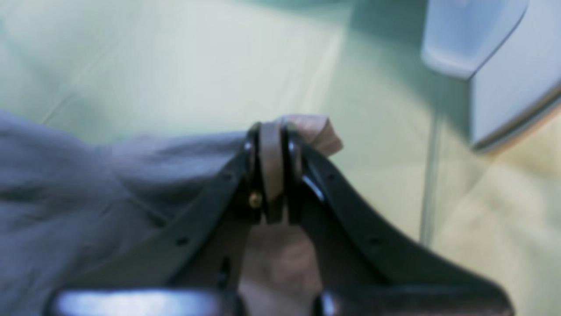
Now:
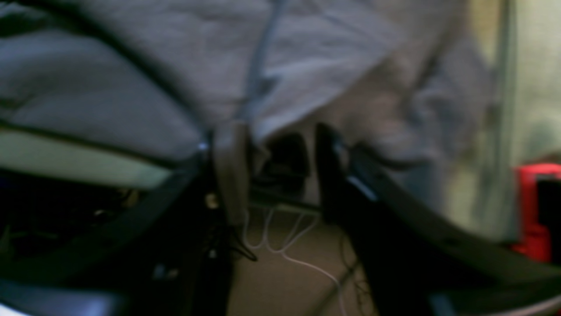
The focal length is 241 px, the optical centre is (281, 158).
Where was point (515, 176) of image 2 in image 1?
out of view
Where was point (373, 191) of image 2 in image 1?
on the gripper
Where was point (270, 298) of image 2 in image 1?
out of view
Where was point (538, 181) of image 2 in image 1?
out of view
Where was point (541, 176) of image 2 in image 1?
out of view
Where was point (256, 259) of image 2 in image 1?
out of view
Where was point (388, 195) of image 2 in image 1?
on the gripper
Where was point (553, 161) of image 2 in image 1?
out of view
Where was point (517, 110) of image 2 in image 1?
out of view
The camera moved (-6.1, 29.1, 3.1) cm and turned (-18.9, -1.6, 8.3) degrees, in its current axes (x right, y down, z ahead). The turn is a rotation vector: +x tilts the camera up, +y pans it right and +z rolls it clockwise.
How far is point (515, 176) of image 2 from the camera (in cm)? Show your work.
Same point in image 1: out of view, so can't triangulate
Depth by eye ≈ 13.8 cm
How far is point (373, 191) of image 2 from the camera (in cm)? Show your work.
Same point in image 1: it moves with the camera, so can't triangulate
Depth by eye ≈ 7.4 cm
